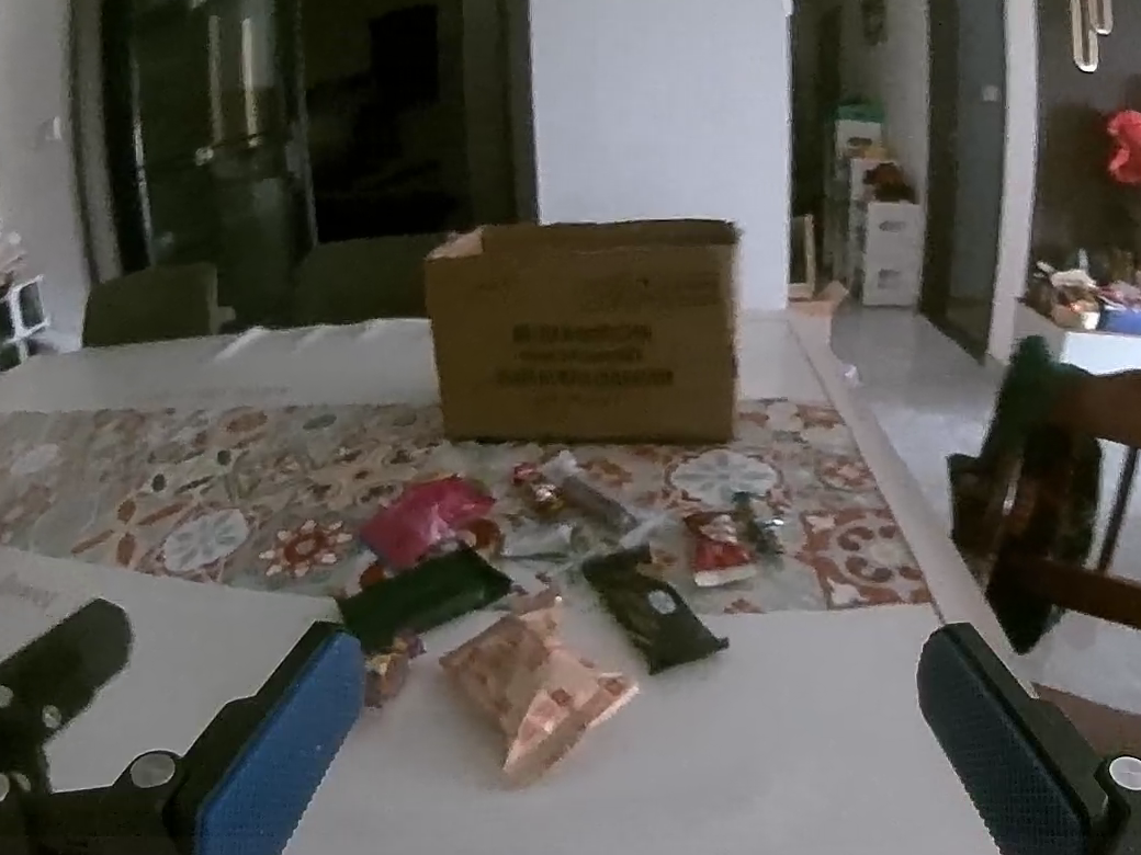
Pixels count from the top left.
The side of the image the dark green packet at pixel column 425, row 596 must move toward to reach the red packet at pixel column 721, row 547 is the right.
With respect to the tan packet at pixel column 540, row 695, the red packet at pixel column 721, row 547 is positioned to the right in the frame.
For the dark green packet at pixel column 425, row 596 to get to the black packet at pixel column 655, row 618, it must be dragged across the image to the right.
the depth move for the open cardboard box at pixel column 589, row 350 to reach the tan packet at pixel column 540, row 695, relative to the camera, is closer
